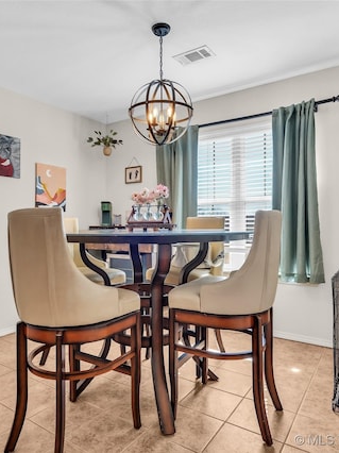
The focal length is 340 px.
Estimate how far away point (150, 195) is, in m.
2.33
